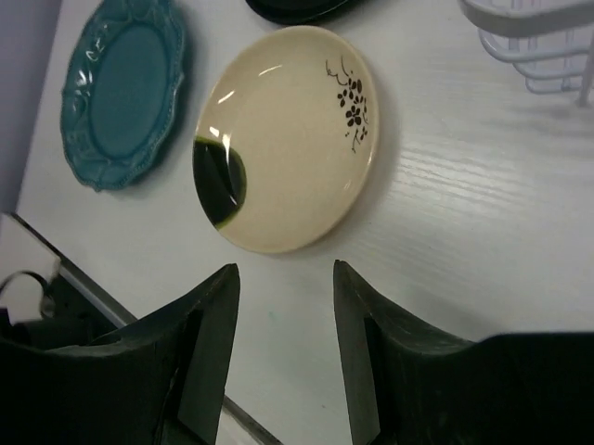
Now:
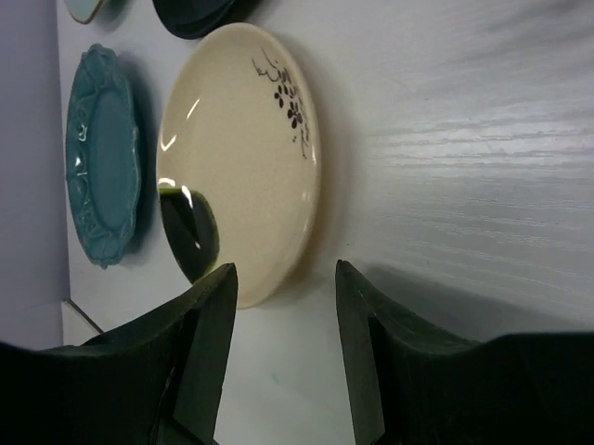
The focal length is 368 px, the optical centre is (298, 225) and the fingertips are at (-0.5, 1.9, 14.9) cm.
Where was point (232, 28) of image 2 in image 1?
[319, 31]
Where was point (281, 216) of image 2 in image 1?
[317, 190]
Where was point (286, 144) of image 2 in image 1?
[338, 136]
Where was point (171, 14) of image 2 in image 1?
out of view
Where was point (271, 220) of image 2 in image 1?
[307, 191]
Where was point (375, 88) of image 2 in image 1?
[423, 119]
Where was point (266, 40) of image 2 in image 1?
[351, 53]
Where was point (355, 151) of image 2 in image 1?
[397, 159]
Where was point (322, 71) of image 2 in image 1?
[386, 92]
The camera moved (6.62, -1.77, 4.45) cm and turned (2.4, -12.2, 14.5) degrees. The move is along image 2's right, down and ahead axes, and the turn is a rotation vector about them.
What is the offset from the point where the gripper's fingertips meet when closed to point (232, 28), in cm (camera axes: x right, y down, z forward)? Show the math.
In image 1: (319, 31)
Lens distortion: small
With the camera's turn undone = (319, 31) rotated by (-2.4, 12.2, -14.5) degrees = (349, 37)
Shift in x = 349 - 232 = 117 px
Pixels from centre = 349 - 298 = 51 px
Depth = (focal length × move right - pixels from centre × move ahead) / shift = (368 × 6.62 - 51 × 4.45) / 117 = (2436.16 - 226.95) / 117 = 2209.21 / 117 = 18.9 cm
Right of the camera = (x - centre x) × depth / focal length = (232 - 298) × 18.9 / 368 = -3.4 cm
Down from the camera = (y - centre y) × depth / focal length = (28 - 225) × 18.9 / 368 = -10.1 cm
Offset = (right, down, depth) - fingertips = (-3.4, -10.1, 18.9) - (-0.5, 1.9, 14.9) = (-2.9, -12.0, 4.0) cm
Is that point where the fingertips would close? no
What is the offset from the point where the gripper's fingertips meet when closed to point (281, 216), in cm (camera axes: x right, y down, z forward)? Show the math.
In image 1: (317, 190)
Lens distortion: small
With the camera's turn undone = (317, 190) rotated by (-2.4, 12.2, -14.5) degrees = (389, 191)
Shift in x = 389 - 281 = 108 px
Pixels from centre = 389 - 298 = 91 px
Depth = (focal length × move right - pixels from centre × move ahead) / shift = (368 × 6.62 - 91 × 4.45) / 108 = (2436.16 - 404.95) / 108 = 2031.21 / 108 = 18.8 cm
Right of the camera = (x - centre x) × depth / focal length = (281 - 298) × 18.8 / 368 = -0.9 cm
Down from the camera = (y - centre y) × depth / focal length = (216 - 225) × 18.8 / 368 = -0.5 cm
Offset = (right, down, depth) - fingertips = (-0.9, -0.5, 18.8) - (-0.5, 1.9, 14.9) = (-0.4, -2.4, 3.9) cm
Is that point where the fingertips would close? no
